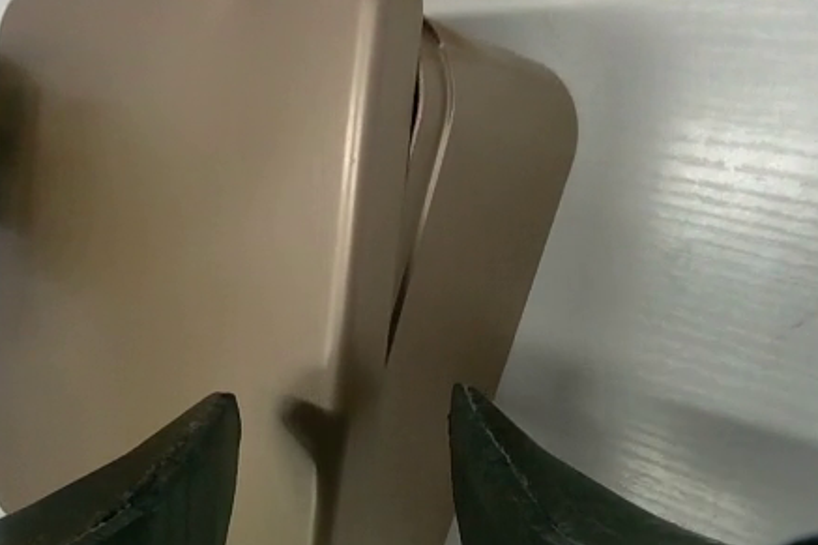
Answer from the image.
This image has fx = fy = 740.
Measured sideways from the fingers, the position of the box at (506,212) is 3.8 centimeters to the right.
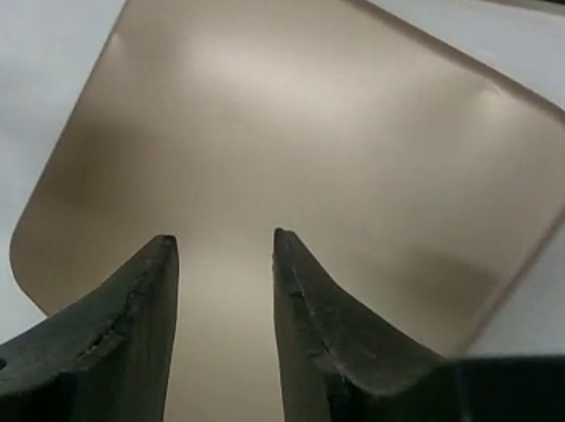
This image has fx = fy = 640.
Measured sideways from the fingers, the position of the lid at (292,98) is 2.2 centimeters to the right.
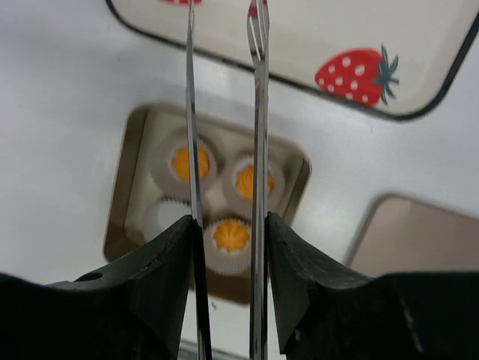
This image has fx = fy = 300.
Measured sideways from the fingers, the position of the square tan box at (126,195) is 12.7 centimeters to the left.
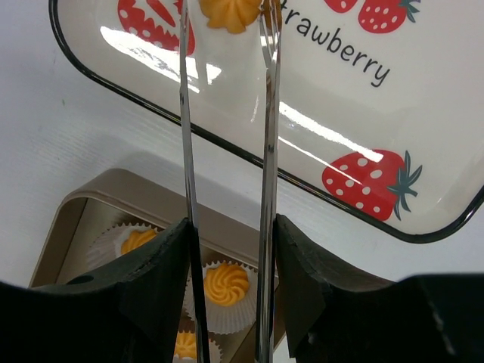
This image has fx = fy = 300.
Measured sideways from the fingers, the position of the tray at (423,151) is 15.3 centimeters to the right.
